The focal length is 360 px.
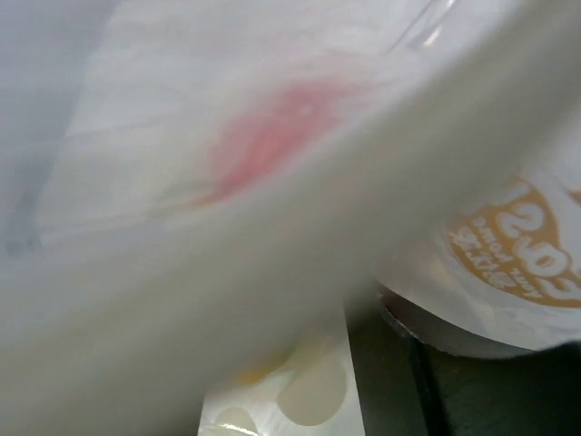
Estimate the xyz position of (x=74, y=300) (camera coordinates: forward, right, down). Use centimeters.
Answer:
(36.2, -22.2, 8.1)

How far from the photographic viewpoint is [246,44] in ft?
0.851

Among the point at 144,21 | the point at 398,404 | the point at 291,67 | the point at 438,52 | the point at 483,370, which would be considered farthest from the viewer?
the point at 144,21

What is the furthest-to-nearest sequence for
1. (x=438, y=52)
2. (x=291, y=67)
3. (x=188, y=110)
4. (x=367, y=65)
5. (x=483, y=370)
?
(x=188, y=110) → (x=291, y=67) → (x=367, y=65) → (x=438, y=52) → (x=483, y=370)

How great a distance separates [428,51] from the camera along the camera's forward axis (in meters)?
0.172

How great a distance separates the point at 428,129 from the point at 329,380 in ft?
0.428

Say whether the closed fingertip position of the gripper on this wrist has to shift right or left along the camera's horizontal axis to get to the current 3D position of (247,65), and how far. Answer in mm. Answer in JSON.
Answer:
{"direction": "left", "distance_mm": 27}

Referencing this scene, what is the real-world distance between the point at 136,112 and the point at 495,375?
372 millimetres

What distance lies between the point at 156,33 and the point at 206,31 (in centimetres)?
8.7

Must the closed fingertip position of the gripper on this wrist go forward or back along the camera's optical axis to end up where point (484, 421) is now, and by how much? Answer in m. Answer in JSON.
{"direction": "back", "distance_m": 0.099}

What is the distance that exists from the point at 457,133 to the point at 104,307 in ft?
1.052

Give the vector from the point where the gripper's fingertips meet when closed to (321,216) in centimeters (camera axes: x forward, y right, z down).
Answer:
(4.3, 2.1, -2.3)

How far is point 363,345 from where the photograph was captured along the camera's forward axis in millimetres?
109

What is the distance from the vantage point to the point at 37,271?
1.410 feet

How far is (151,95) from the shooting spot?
1.095ft

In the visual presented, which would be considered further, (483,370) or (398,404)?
(398,404)

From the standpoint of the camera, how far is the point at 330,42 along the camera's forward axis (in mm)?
211

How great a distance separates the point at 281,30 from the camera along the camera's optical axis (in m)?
0.239

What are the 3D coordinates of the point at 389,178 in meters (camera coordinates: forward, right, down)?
(0.174, 0.049, -0.021)

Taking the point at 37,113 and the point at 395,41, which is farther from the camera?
the point at 37,113

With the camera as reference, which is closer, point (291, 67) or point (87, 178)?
point (291, 67)

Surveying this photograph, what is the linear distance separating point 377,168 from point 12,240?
21.89 inches

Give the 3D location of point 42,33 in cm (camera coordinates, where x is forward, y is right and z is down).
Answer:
(46.1, -32.5, -24.6)

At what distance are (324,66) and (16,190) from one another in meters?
0.543

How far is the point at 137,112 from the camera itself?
1.133 ft

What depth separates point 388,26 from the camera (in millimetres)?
187

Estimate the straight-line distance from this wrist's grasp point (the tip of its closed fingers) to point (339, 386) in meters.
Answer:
0.070
